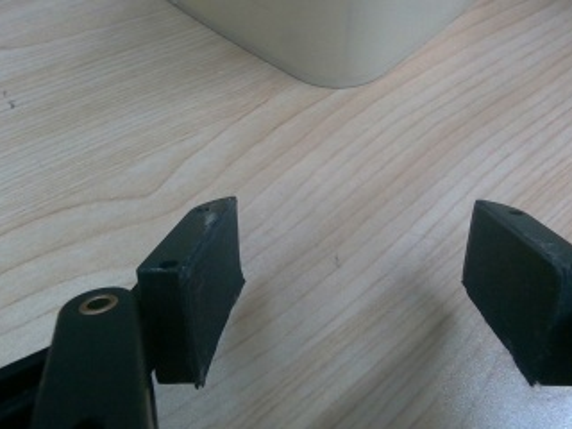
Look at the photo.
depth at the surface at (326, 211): 0.13 metres.
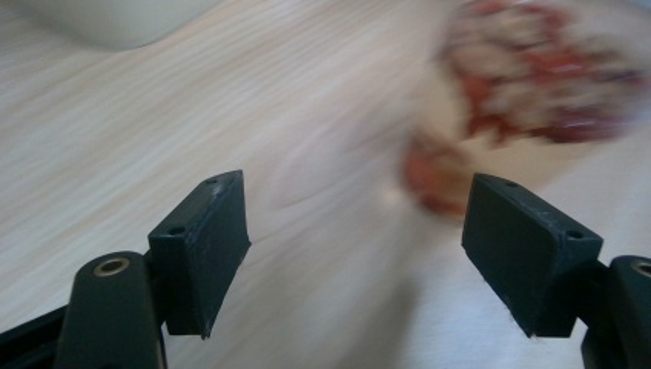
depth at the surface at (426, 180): 0.14 metres.
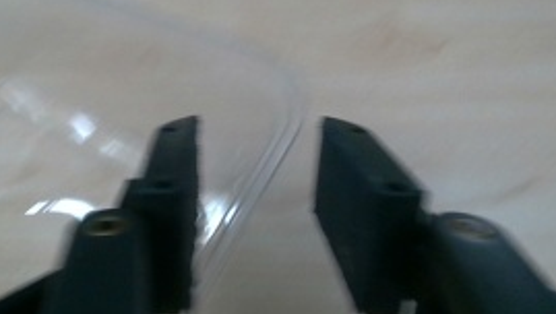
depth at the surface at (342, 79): 0.19 metres.
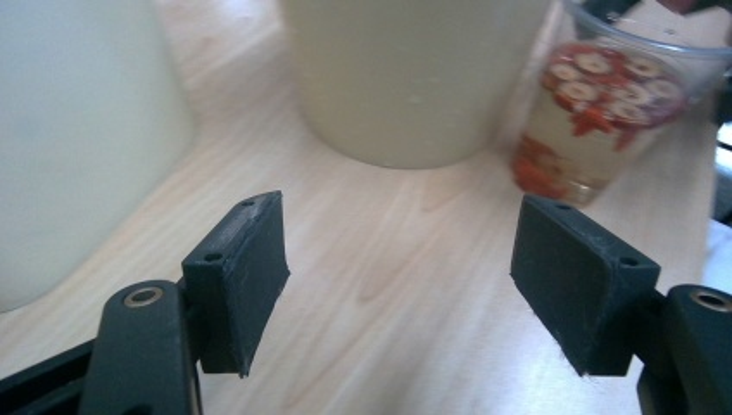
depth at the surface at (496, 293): 0.17 metres.
